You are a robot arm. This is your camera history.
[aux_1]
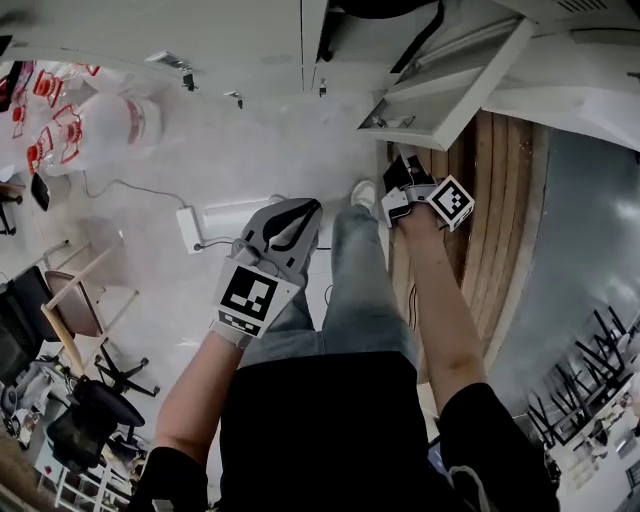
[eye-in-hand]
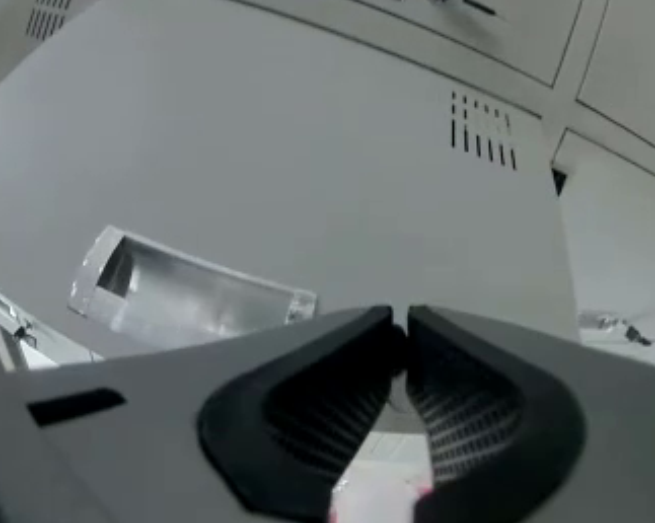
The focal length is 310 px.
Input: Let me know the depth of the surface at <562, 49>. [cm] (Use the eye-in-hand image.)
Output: 18.3
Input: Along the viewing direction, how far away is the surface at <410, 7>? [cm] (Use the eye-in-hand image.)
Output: 18.7
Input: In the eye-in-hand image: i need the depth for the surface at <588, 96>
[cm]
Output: 20.3
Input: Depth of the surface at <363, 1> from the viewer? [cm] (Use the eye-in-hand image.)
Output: 18.9
